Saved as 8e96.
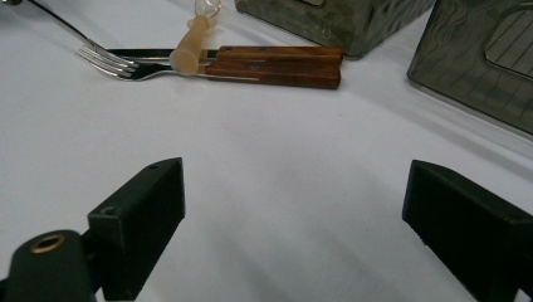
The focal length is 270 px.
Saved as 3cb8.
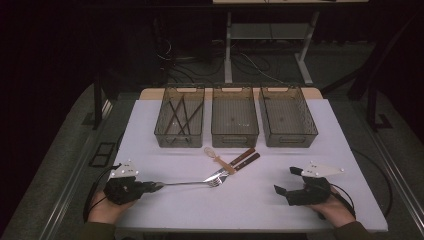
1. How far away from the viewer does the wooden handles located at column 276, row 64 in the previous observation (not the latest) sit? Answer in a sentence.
The depth at the wooden handles located at column 276, row 64 in the previous observation (not the latest) is 20.1 cm.
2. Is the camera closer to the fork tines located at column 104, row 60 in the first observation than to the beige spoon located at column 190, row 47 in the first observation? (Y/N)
N
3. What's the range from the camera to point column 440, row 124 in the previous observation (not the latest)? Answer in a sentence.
Looking through the camera, point column 440, row 124 in the previous observation (not the latest) is about 16.7 cm away.
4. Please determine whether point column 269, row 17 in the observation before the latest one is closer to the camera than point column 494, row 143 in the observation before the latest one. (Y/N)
N
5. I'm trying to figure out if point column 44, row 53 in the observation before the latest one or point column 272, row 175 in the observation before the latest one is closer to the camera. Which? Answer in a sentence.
For point column 44, row 53 in the observation before the latest one versus point column 272, row 175 in the observation before the latest one, closer to the camera is point column 272, row 175 in the observation before the latest one.
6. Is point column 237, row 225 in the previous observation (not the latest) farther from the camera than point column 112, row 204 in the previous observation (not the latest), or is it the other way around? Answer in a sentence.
Ranking point column 237, row 225 in the previous observation (not the latest) and point column 112, row 204 in the previous observation (not the latest) by depth, the farther comes out as point column 237, row 225 in the previous observation (not the latest).
